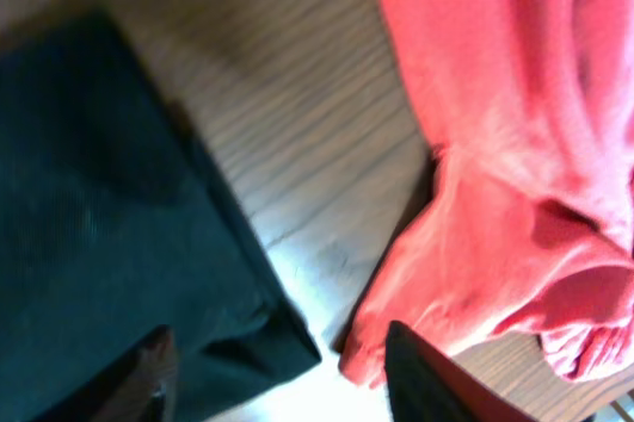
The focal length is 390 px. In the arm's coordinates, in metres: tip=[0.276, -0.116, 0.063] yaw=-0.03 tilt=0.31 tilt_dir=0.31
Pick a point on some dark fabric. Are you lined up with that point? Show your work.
Dark fabric: pixel (78, 242)
Going straight down, the gripper lands at: (225, 239)
Gap right in the picture ≈ -0.056 m
Gap up in the picture ≈ 0.004 m
Picture right, in the arm's axes = (cos(yaw), sin(yaw)) = (cos(-0.03), sin(-0.03)) = (1.000, -0.030)
Picture up, in the arm's axes = (-sin(yaw), cos(yaw)) = (0.030, 1.000)
Move = gap right × picture right + gap up × picture up = -0.056 × (1.000, -0.030) + 0.004 × (0.030, 1.000) = (-0.056, 0.006) m
Goal = tip + move = (0.276, -0.116) + (-0.056, 0.006) = (0.220, -0.110) m
Distance to move = √((-0.056)² + 0.006²) = 0.056 m
Lined up (within 0.02 m)? 0.056 ≥ 0.02, so no
